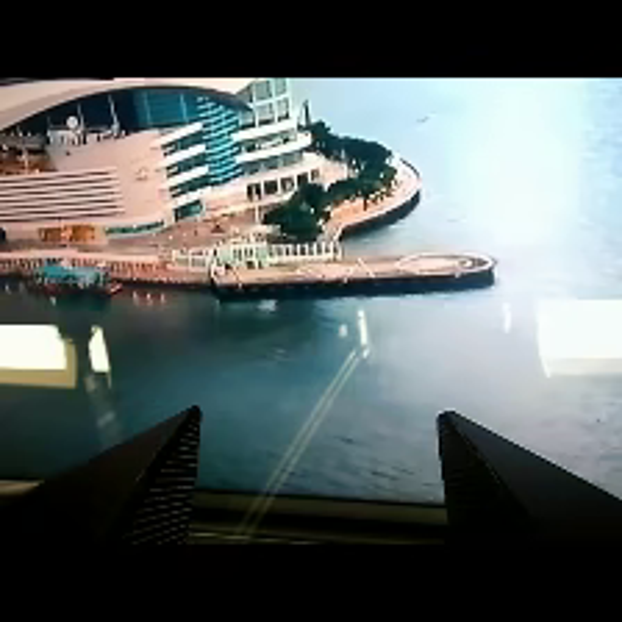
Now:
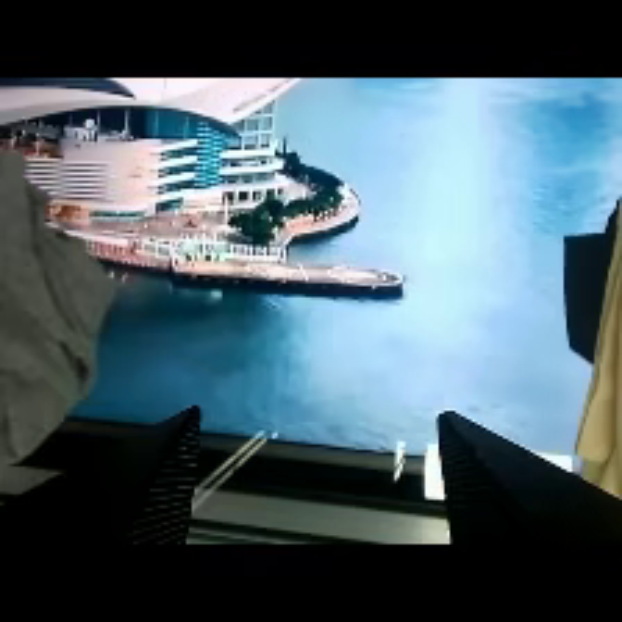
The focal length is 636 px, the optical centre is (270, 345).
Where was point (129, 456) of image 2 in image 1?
on the gripper
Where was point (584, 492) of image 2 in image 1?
on the gripper
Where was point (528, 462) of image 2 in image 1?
on the gripper
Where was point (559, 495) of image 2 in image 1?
on the gripper
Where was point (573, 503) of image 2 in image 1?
on the gripper
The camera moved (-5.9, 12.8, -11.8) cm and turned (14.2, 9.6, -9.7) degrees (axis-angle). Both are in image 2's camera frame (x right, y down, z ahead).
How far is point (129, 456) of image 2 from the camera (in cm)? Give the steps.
Match in image 1: it moves with the camera, so can't triangulate
Depth ≈ 14.0 cm
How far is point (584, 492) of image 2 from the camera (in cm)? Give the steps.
Match in image 1: it moves with the camera, so can't triangulate
Depth ≈ 12.3 cm
